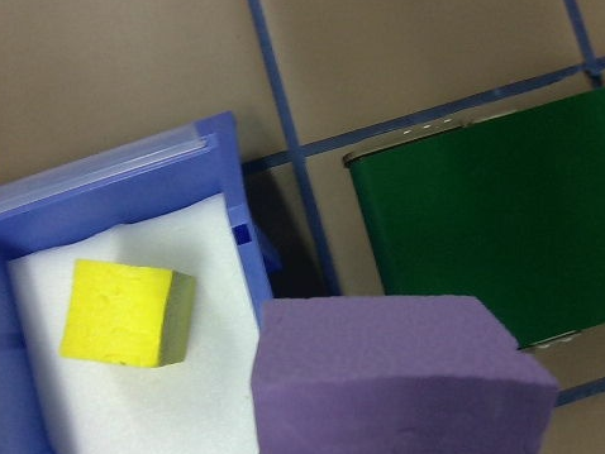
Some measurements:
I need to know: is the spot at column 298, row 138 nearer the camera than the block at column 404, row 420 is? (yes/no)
no
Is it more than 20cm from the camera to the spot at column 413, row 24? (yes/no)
yes
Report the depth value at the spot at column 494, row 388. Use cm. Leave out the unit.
11.3
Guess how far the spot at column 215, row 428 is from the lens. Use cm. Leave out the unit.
40.6
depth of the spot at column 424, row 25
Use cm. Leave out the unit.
47.6
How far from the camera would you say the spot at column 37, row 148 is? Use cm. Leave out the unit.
48.6
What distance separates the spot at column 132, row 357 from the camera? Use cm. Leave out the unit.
36.0
